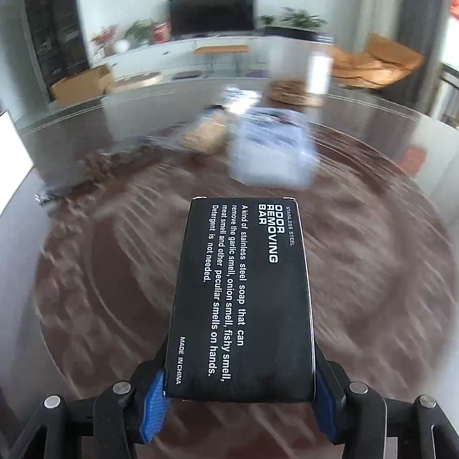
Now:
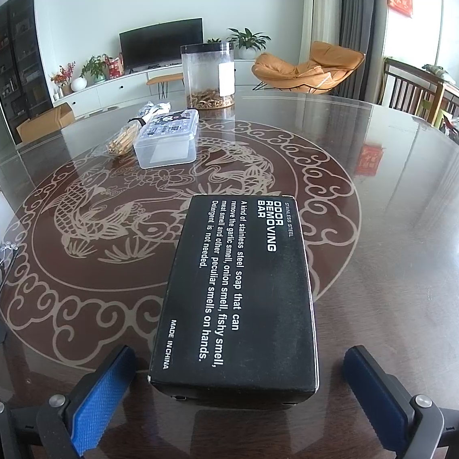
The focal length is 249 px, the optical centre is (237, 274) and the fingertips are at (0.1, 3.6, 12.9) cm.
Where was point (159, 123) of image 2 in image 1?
[262, 124]
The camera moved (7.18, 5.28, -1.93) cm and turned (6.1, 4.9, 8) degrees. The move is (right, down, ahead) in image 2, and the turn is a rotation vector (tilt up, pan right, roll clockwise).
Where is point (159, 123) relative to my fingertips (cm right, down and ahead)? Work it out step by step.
Same point in image 1: (262, 124)
Lens distortion: too large to triangulate
Depth by eye ≈ 23.4 cm
Right of the camera ≈ -8.8 cm
Down from the camera ≈ -17.2 cm
From the fingertips = (right, down, depth) − fingertips = (-8.8, -17.2, 23.4) − (0.1, 3.6, 12.9) = (-8.9, -20.8, 10.5) cm
Would closing now pinch that exact spot? no
